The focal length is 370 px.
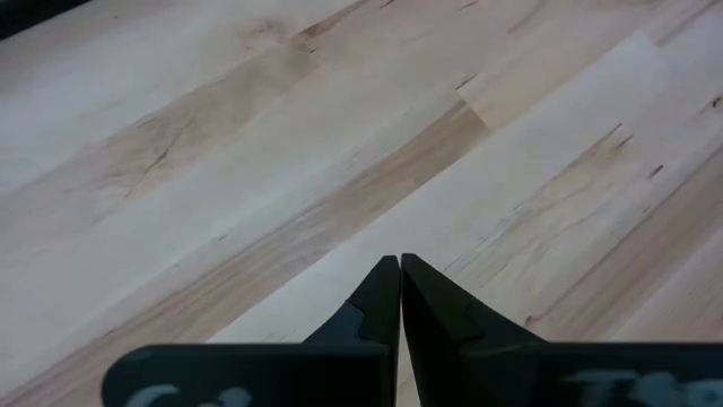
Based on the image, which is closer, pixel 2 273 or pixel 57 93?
pixel 2 273

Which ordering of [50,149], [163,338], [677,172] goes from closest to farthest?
[163,338], [50,149], [677,172]

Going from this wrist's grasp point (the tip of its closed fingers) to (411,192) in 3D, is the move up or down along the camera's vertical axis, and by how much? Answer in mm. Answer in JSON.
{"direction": "up", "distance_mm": 28}

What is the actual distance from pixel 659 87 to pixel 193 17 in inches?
12.62

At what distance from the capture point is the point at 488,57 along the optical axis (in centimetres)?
24.8

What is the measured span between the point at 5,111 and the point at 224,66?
0.13 metres

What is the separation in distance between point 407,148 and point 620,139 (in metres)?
0.14

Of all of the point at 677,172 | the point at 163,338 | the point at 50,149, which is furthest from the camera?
the point at 677,172

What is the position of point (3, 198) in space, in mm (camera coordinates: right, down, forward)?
(-198, -5, 199)

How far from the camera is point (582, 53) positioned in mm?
254

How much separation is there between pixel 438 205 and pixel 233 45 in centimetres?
16.7

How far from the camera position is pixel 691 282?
214mm

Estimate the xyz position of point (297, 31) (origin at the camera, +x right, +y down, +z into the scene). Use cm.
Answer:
(-4.5, -11.7, 24.3)

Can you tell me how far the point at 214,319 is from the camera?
0.19 metres

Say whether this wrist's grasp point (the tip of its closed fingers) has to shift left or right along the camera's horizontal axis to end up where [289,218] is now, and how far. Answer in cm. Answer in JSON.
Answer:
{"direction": "left", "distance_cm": 5.3}

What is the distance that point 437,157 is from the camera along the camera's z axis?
22.4 cm

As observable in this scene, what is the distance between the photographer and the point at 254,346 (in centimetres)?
3.5

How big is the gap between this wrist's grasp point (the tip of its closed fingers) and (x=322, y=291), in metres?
0.10

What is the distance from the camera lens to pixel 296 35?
0.24 m

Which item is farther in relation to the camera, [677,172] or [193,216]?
[677,172]

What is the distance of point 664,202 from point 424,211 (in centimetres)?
15.4

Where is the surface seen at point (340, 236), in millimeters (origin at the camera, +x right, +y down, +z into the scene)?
(-14, 17, 207)

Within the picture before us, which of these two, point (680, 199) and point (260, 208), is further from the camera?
point (680, 199)

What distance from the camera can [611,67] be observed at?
25.3cm

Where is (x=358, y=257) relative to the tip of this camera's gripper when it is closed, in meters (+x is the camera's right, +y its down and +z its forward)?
(-0.014, 0.009, 0.095)

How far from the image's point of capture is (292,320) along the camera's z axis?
0.19 metres
